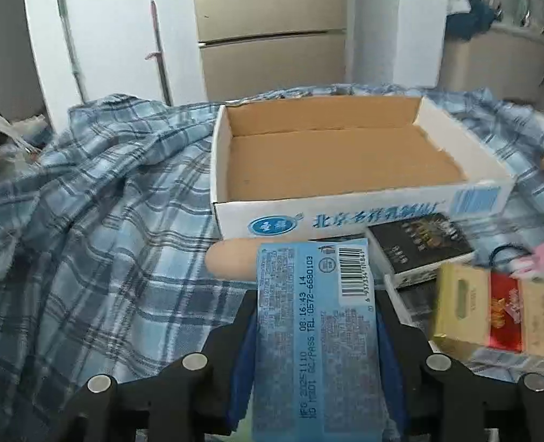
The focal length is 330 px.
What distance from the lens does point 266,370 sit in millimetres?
94

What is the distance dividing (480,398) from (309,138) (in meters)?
0.33

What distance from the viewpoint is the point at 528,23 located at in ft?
4.00

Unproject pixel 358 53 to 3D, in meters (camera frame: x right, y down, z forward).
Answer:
(0.424, -0.871, 1.512)

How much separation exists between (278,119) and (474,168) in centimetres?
21.5

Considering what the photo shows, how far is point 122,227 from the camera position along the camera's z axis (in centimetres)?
23.7

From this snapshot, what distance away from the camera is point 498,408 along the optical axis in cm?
5.4

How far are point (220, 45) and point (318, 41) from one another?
0.34 metres

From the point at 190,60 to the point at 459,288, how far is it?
5.294 ft

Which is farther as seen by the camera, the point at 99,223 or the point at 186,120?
the point at 186,120

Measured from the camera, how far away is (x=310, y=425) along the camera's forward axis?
3.23 inches

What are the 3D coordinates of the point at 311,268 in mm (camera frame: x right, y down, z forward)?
(14, 16, 112)

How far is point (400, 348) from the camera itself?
0.259 feet

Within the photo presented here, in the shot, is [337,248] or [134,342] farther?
[134,342]

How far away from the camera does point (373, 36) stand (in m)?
1.31

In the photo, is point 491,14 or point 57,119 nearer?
point 491,14

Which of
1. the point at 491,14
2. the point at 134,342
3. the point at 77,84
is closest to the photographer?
the point at 134,342

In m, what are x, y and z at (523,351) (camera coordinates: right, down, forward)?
(0.130, 0.071, 0.127)

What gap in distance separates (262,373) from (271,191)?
0.664ft

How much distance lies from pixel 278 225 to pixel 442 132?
0.747 ft

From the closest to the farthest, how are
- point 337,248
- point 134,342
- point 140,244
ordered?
point 337,248, point 134,342, point 140,244

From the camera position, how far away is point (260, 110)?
35.0 centimetres

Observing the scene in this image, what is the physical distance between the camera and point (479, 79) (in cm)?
126.1
